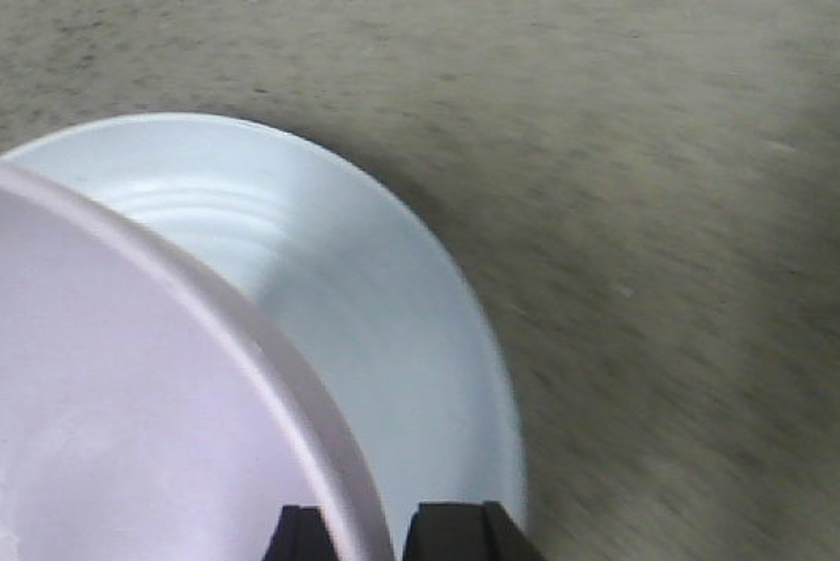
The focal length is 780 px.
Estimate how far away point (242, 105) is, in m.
0.286
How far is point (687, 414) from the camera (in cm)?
23.2
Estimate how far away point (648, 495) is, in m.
0.227
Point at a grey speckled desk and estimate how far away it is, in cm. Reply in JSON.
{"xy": [675, 239], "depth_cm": 24.8}
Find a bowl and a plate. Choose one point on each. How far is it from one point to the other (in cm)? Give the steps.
Bowl: at (75, 506), depth ≈ 15.4 cm
Plate: at (359, 302), depth ≈ 24.3 cm
Offset in the image plane ≈ 6.9 cm
Depth offset = 24.3 - 15.4 = 8.9 cm
Distance = √(offset in the image plane² + depth offset²) = √(6.9² + 8.9²) = 11.3 cm
